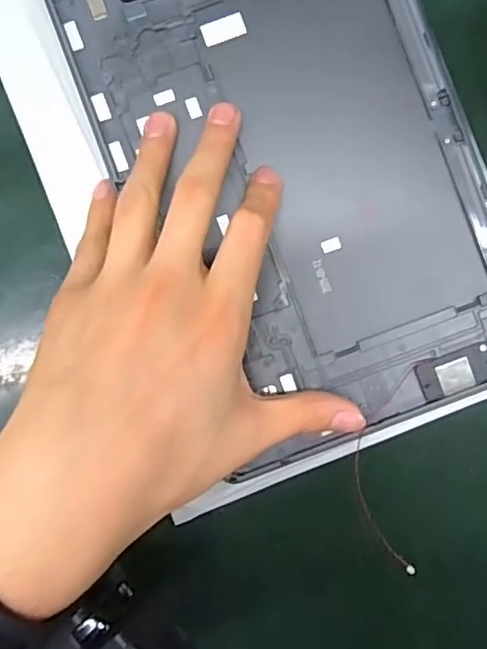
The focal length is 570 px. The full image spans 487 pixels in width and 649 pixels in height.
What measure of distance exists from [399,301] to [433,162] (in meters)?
0.070

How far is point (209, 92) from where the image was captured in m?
0.275

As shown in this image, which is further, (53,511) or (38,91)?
(38,91)

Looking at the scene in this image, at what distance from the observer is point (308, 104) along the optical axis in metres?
0.275

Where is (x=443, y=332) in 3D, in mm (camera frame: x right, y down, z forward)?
(97, 4, 273)

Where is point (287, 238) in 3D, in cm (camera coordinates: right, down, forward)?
(2.2, -4.2, 27.6)

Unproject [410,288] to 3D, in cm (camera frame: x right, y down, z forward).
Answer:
(8.1, -1.7, 27.4)

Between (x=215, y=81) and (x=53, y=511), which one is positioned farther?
(x=215, y=81)

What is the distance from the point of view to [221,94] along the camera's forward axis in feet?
0.902

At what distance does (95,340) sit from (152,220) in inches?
2.29

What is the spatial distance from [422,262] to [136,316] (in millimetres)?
140

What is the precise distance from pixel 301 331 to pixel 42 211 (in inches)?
5.46

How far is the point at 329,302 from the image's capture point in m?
0.277

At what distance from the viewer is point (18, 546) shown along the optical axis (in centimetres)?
20.4

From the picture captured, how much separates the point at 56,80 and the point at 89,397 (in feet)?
0.524

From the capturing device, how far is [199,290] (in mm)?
229

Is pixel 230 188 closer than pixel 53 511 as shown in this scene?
No

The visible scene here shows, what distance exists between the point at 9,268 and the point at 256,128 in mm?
139

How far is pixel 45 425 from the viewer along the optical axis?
0.210 metres

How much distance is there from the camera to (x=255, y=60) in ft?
0.898

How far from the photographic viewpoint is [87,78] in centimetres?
27.5
